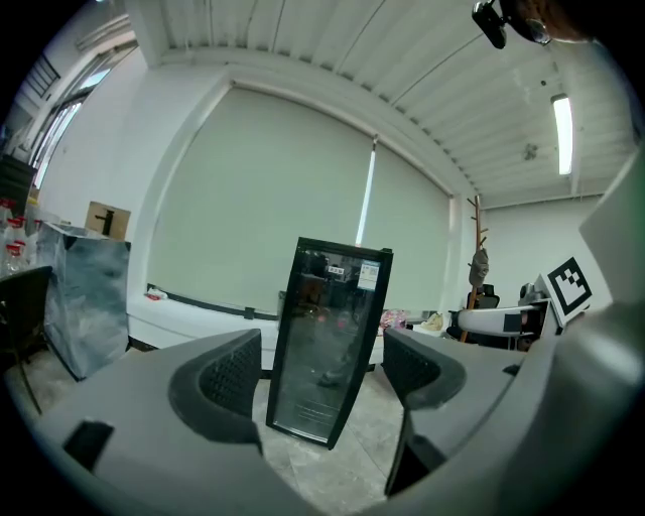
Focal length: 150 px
Identify whichever of the door @ <325, 348> and the spot at <351, 134> lies farther from the camera. the spot at <351, 134>
Which is farther out, the spot at <370, 300> or the spot at <313, 158>? the spot at <313, 158>
I want to know how far the door @ <325, 348> is from the spot at <351, 134>. 76.0 inches
Which of the spot at <373, 212> or the spot at <227, 274> is the shorter distance from the camera? the spot at <227, 274>
What distance is the spot at <333, 139> from the camera at? 52.6 inches
From the spot at <370, 300>, how far is the spot at <333, 139>? 62.0 inches
I'd like to know the distance between the spot at <227, 274> and the spot at <373, 212>. 57.9 inches
What's the camera's distance to the spot at <198, 151>? 36.0 inches
